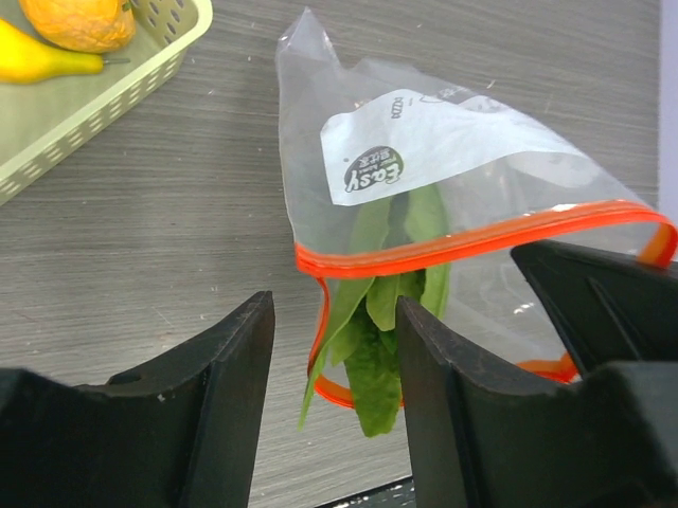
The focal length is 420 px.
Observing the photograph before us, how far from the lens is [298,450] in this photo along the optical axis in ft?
1.147

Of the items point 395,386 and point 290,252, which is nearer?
point 395,386

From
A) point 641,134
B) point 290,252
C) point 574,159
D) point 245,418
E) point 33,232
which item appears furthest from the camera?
point 641,134

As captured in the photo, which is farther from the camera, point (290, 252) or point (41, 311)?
point (290, 252)

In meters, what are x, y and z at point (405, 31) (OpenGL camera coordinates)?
(0.062, 0.211, -0.387)

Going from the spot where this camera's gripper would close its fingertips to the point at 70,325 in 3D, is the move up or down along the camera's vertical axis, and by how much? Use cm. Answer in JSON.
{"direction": "down", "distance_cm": 2.9}

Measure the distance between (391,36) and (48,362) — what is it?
14.92 inches

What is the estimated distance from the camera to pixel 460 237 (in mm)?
152

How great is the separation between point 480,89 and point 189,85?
0.291 m

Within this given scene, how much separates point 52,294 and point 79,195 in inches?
2.67

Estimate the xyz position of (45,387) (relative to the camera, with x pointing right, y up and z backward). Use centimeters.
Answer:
(-2.8, -1.2, -3.8)

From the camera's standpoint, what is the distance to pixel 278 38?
13.10 inches

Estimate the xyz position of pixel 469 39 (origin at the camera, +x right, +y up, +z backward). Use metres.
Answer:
(0.134, 0.222, -0.423)

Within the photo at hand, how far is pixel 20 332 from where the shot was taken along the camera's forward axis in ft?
0.860

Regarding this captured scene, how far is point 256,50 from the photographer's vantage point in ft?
1.068

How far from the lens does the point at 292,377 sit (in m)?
0.346

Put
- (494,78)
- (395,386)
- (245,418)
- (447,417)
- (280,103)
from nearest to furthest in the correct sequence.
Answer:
(447,417) < (245,418) < (395,386) < (280,103) < (494,78)

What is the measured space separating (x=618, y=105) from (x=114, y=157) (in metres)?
0.594

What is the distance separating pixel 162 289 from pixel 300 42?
0.734 ft

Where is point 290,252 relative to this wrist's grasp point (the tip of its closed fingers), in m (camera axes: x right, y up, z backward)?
(-0.038, 0.020, -0.193)

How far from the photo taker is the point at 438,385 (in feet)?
0.277

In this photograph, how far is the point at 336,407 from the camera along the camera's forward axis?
1.196ft

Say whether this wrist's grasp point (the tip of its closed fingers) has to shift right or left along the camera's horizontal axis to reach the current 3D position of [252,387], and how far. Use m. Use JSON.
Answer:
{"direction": "left", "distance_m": 0.021}

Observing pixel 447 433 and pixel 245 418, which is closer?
pixel 447 433

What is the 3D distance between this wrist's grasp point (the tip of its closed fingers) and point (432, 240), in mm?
44

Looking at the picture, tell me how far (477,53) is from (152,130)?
0.330m

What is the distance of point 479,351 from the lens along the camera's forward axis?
3.67 inches
